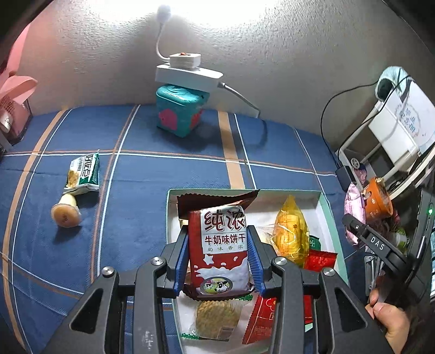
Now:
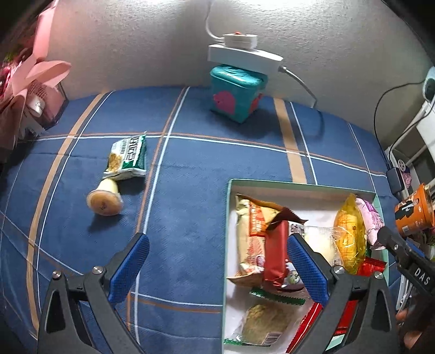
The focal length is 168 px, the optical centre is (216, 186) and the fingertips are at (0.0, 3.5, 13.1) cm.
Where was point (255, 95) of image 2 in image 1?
[196, 111]
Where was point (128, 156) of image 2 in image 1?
[83, 173]
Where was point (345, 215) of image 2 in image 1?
[285, 215]
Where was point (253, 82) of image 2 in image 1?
[192, 100]
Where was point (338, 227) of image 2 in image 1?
[278, 226]
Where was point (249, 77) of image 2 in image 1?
[189, 95]
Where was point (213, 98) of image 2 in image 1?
[158, 116]
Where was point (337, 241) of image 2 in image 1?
[278, 239]
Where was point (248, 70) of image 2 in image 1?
[189, 88]
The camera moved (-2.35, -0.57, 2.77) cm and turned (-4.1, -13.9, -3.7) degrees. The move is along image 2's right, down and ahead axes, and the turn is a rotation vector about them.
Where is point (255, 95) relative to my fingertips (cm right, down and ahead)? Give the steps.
Match in image 1: (196, 111)
Lens distortion: too large to triangulate
Depth by eye: about 22.9 cm
Right of the camera: about 6.1 cm
Down from the camera: about -14.3 cm
From the fingertips = (right, down, depth) - fingertips = (6.1, -14.3, 22.9) - (0.0, 3.5, 13.1) = (6.1, -17.8, 9.8) cm
Would the fingertips close on that exact spot? no
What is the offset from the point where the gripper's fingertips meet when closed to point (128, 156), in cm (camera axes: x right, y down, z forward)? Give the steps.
Match in image 1: (83, 173)
Lens distortion: too large to triangulate
Depth by eye: about 19.2 cm
Right of the camera: about -11.5 cm
Down from the camera: about -3.9 cm
From the fingertips = (right, down, depth) - fingertips = (-11.5, -3.9, 19.2) - (0.0, 3.5, 13.1) = (-11.5, -7.4, 6.1) cm
Would the fingertips close on that exact spot? no
